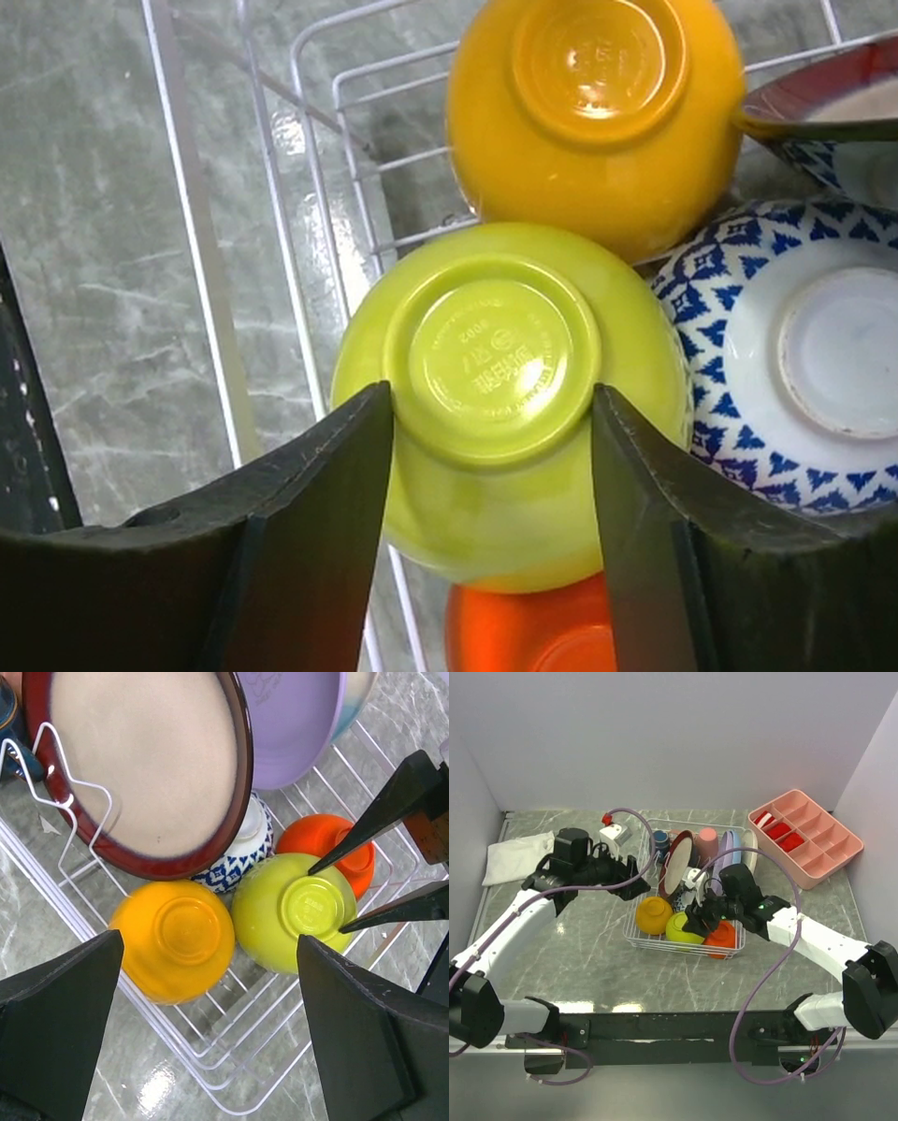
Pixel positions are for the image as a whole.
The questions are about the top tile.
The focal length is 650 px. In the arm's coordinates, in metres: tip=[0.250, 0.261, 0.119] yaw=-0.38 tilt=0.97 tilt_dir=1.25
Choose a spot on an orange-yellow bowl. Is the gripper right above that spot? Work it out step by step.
Orange-yellow bowl: at (598, 96)
Spot straight below the gripper: (491, 402)
Offset right in the image ≈ 0.027 m
Offset up in the image ≈ 0.087 m
Image right, in the arm's axes = (cos(yaw), sin(yaw)) = (cos(-0.38), sin(-0.38)) = (0.929, -0.371)
Image up, in the arm's axes = (-sin(yaw), cos(yaw)) = (0.371, 0.929)
Move = offset right · image right + offset up · image up = 0.027 · (0.929, -0.371) + 0.087 · (0.371, 0.929) = (0.057, 0.071) m
Goal = tip + move = (0.250, 0.261) + (0.057, 0.071) = (0.307, 0.332) m
Distance to move = √(0.057² + 0.071²) = 0.091 m
Lined up (within 0.02 m)? 0.091 ≥ 0.02, so no
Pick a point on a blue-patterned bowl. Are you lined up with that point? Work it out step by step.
Blue-patterned bowl: at (847, 359)
Spot straight below the gripper: (491, 402)
Offset right in the image ≈ 0.095 m
Offset up in the image ≈ 0.011 m
Image right, in the arm's axes = (cos(yaw), sin(yaw)) = (cos(-0.38), sin(-0.38)) = (0.929, -0.371)
Image up, in the arm's axes = (-sin(yaw), cos(yaw)) = (0.371, 0.929)
Move = offset right · image right + offset up · image up = 0.095 · (0.929, -0.371) + 0.011 · (0.371, 0.929) = (0.092, -0.025) m
Goal = tip + move = (0.250, 0.261) + (0.092, -0.025) = (0.342, 0.236) m
Distance to move = √(0.092² + (-0.025)²) = 0.095 m
Lined up (within 0.02 m)? 0.095 ≥ 0.02, so no
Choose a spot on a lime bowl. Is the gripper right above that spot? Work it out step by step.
Lime bowl: at (517, 507)
Spot straight below the gripper: (491, 402)
Offset right in the image ≈ 0.006 m
Offset up in the image ≈ -0.025 m
Image right, in the arm's axes = (cos(yaw), sin(yaw)) = (cos(-0.38), sin(-0.38)) = (0.929, -0.371)
Image up, in the arm's axes = (-sin(yaw), cos(yaw)) = (0.371, 0.929)
Move = offset right · image right + offset up · image up = 0.006 · (0.929, -0.371) + (-0.025) · (0.371, 0.929) = (-0.004, -0.025) m
Goal = tip + move = (0.250, 0.261) + (-0.004, -0.025) = (0.246, 0.236) m
Distance to move = √((-0.004)² + (-0.025)²) = 0.025 m
Lined up (within 0.02 m)? 0.025 ≥ 0.02, so no
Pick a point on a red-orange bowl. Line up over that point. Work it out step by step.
Red-orange bowl: at (534, 662)
Spot straight below the gripper: (491, 402)
Offset right in the image ≈ 0.007 m
Offset up in the image ≈ -0.077 m
Image right, in the arm's axes = (cos(yaw), sin(yaw)) = (cos(-0.38), sin(-0.38)) = (0.929, -0.371)
Image up, in the arm's axes = (-sin(yaw), cos(yaw)) = (0.371, 0.929)
Move = offset right · image right + offset up · image up = 0.007 · (0.929, -0.371) + (-0.077) · (0.371, 0.929) = (-0.022, -0.074) m
Goal = tip + move = (0.250, 0.261) + (-0.022, -0.074) = (0.228, 0.187) m
Distance to move = √((-0.022)² + (-0.074)²) = 0.077 m
Lined up to begin with (within 0.02 m)? 0.077 ≥ 0.02, so no
